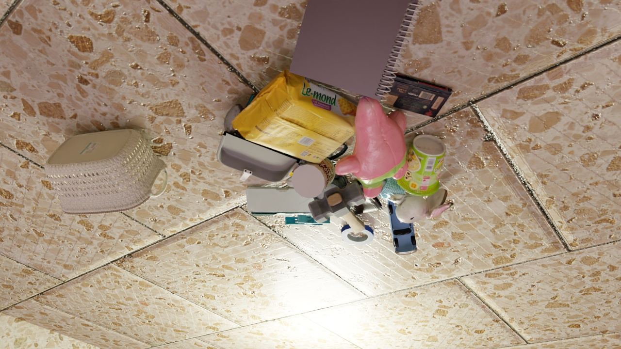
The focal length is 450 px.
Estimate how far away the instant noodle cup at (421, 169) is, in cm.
96.6
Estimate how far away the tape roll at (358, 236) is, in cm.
127.6
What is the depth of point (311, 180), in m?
0.95
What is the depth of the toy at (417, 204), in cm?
104.5
